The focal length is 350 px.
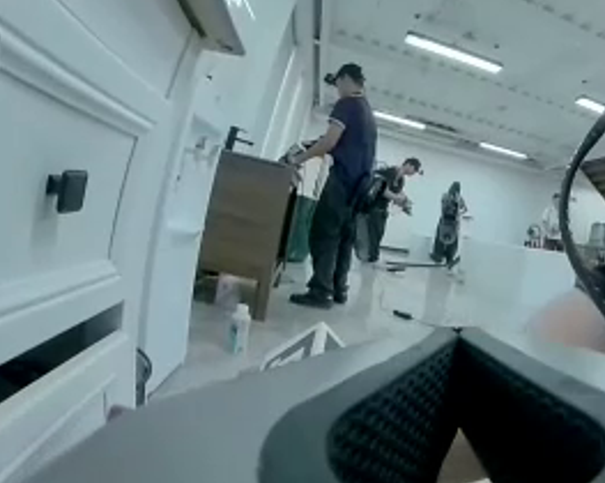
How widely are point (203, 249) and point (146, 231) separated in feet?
4.384

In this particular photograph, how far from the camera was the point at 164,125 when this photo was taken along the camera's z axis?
0.395 m

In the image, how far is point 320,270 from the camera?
8.056 ft

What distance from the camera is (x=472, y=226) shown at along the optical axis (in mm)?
4245

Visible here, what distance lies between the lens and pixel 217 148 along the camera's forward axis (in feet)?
3.588

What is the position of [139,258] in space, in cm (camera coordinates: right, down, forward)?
(-19.2, 2.4, 43.8)

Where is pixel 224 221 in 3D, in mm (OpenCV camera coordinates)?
(-363, -85, 1728)

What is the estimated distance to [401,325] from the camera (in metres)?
2.105

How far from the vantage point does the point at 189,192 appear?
102.8cm

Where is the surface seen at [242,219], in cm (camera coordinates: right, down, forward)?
(-27.8, -9.7, 172.3)

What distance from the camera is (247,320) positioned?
4.531ft

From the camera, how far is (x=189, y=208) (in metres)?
1.052

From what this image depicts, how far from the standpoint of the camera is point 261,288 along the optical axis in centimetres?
175.9
